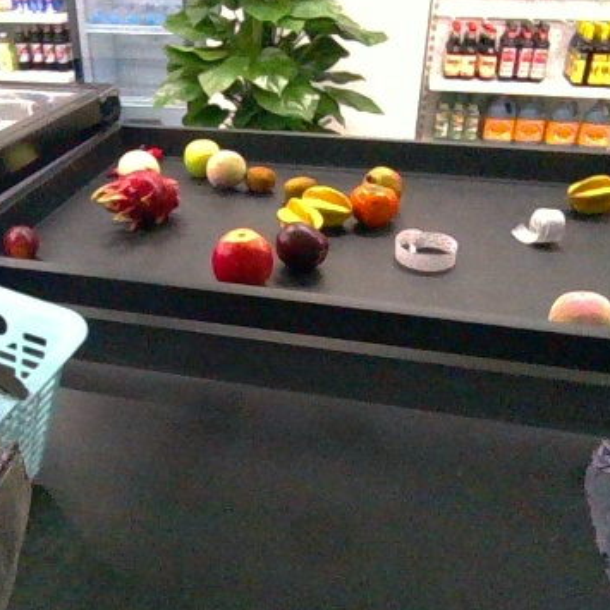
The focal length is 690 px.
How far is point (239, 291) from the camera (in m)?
0.913
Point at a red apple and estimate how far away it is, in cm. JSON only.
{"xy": [241, 253], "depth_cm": 103.3}
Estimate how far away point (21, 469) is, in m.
0.095
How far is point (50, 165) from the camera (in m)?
1.391
